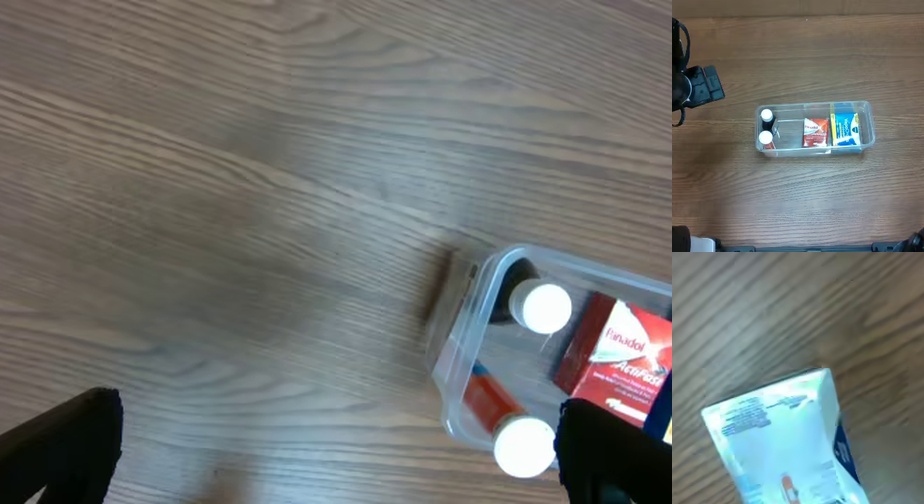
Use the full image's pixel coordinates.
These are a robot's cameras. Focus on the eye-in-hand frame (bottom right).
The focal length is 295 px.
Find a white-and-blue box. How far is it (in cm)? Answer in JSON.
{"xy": [784, 456], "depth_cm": 17.8}
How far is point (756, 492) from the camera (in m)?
0.182
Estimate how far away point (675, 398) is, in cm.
21.2
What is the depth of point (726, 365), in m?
0.205
